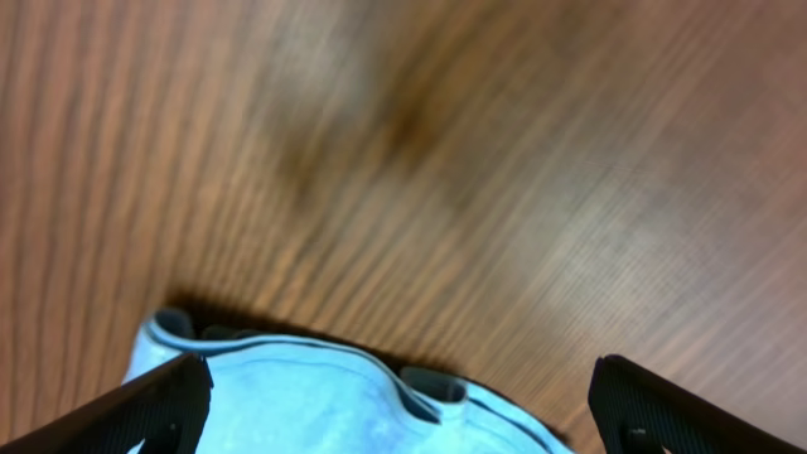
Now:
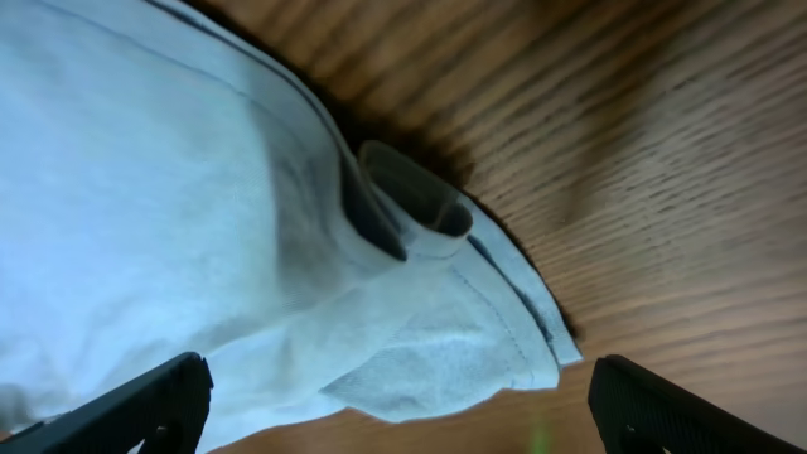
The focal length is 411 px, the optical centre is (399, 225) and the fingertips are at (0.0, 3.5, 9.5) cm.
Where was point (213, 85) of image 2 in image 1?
[325, 367]
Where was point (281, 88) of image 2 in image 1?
[357, 359]
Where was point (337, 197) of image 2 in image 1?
[399, 402]
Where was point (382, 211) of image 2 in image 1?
[421, 401]
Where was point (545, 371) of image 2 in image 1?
out of view
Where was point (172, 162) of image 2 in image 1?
[303, 411]
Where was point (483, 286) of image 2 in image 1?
[491, 426]
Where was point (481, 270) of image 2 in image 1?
[485, 416]
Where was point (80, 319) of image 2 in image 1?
out of view
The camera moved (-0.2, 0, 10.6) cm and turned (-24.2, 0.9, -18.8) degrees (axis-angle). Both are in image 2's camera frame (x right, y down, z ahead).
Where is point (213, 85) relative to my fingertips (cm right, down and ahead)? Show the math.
Match in image 1: (325, 367)
Lens distortion: small
Without the rotation = (325, 367) rotated by (24.2, -0.9, 18.8) degrees = (309, 160)
Shift in x = 309 - 213 = 96 px
Pixels from centre = 309 - 399 = -90 px
Depth = (focal length * move right - pixels from centre * move ahead) / shift = (411 * (-0.2) - (-90) * 10.6) / 96 = (-82.2 - (-954)) / 96 = 871.8 / 96 = 9.1 cm
Right of the camera = (x - centre x) * depth / focal length = (213 - 399) * 9.1 / 411 = -4.1 cm
Down from the camera = (y - centre y) * depth / focal length = (85 - 225) * 9.1 / 411 = -3.1 cm
Offset = (right, down, depth) - fingertips = (-4.1, -3.1, 9.1) - (0.0, 3.5, 9.5) = (-4.1, -6.6, -0.4) cm
Would closing now pinch that exact spot? no
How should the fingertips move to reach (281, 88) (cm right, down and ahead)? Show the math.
Match in image 1: (357, 359)
Lens distortion: small
Without the rotation = (357, 359) rotated by (24.2, -0.9, 18.8) degrees = (341, 163)
Shift in y = 163 - 88 = 75 px
Pixels from centre = 163 - 225 = -62 px
Depth = (focal length * move down - pixels from centre * move ahead) / shift = (411 * 0 - (-62) * 10.6) / 75 = (0 - (-657.2)) / 75 = 657.2 / 75 = 8.8 cm
Right of the camera = (x - centre x) * depth / focal length = (281 - 399) * 8.8 / 411 = -2.5 cm
Down from the camera = (y - centre y) * depth / focal length = (88 - 225) * 8.8 / 411 = -2.9 cm
Offset = (right, down, depth) - fingertips = (-2.5, -2.9, 8.8) - (0.0, 3.5, 9.5) = (-2.5, -6.4, -0.7) cm
Would closing now pinch that exact spot? no
